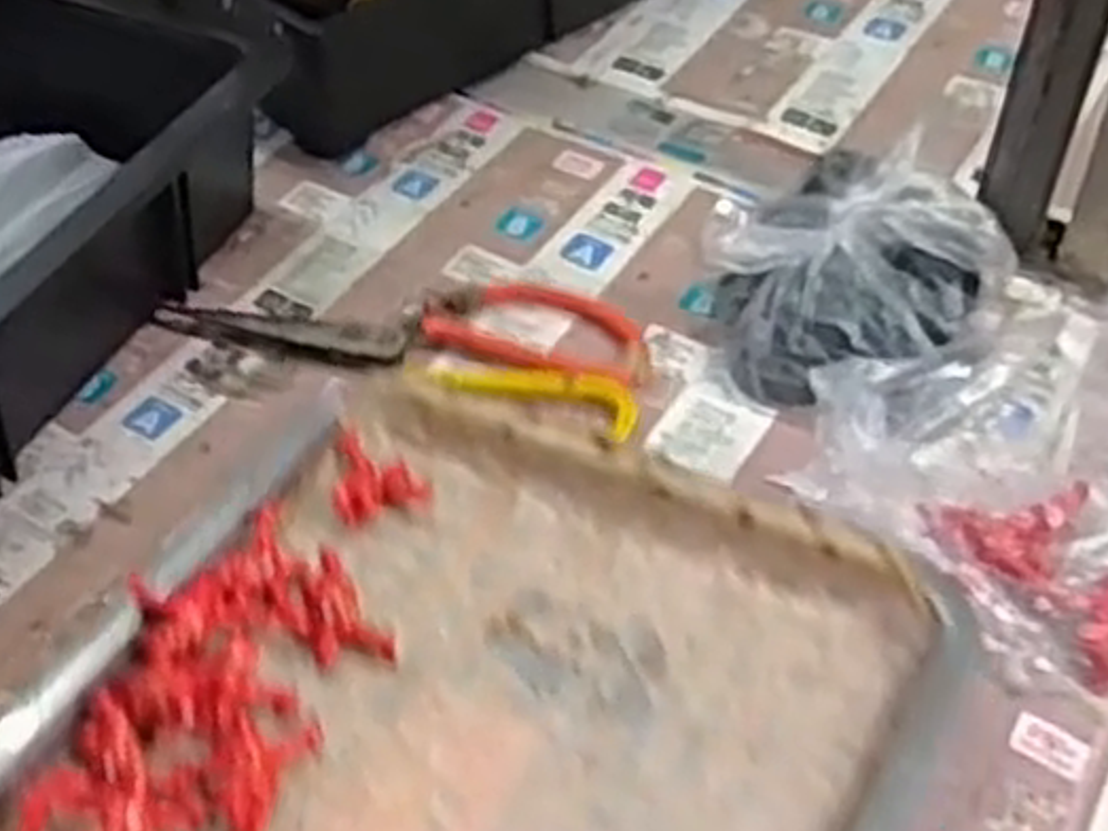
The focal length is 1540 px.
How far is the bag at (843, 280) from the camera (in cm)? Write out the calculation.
Edges: (732, 383), (982, 203)
Physical size ≈ 12.6 cm
Size in the image = √((982 − 732)² + (383 − 203)²) = 308 px
Distance from the camera = focal length × physical size ÷ size in the image = 1540 × 12.6 ÷ 308 = 63.0 cm
